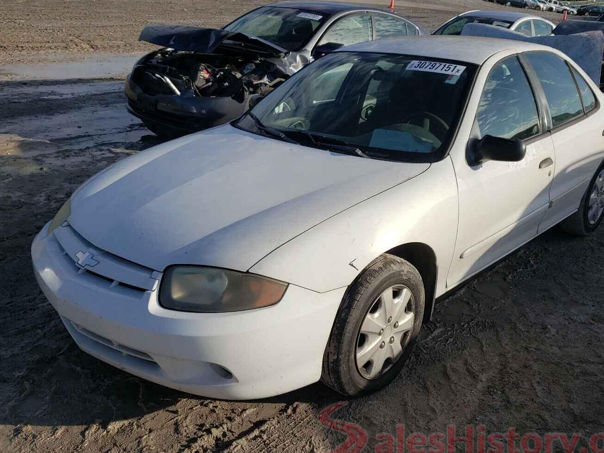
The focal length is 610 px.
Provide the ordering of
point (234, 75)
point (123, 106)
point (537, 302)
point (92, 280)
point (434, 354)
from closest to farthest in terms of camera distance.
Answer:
point (92, 280), point (434, 354), point (537, 302), point (234, 75), point (123, 106)

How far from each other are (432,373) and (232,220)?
136 cm

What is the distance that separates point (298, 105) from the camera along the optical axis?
390 cm

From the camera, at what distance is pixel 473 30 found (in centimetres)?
778

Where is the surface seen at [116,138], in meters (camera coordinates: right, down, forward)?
(-2.11, -1.00, 6.89)

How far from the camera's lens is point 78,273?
2.67m

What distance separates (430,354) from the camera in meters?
3.37

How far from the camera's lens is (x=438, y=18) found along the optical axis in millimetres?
28815

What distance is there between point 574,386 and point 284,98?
242 centimetres

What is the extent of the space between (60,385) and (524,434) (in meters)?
2.17

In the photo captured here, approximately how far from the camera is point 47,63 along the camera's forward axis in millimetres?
10564

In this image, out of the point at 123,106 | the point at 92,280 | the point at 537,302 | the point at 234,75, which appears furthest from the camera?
the point at 123,106

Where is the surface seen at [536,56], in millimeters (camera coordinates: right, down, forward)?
(1616, -1171, 4169)

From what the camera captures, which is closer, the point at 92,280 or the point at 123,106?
the point at 92,280

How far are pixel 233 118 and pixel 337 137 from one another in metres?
3.20

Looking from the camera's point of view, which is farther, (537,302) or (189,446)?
(537,302)

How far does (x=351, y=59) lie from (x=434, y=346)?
196 cm

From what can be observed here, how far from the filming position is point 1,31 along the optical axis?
12788mm

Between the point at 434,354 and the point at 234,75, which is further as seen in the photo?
the point at 234,75

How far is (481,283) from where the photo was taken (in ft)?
13.8

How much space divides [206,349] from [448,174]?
5.10ft

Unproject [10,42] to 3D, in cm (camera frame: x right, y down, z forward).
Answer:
(-573, -362, 1184)

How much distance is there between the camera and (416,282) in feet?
9.77
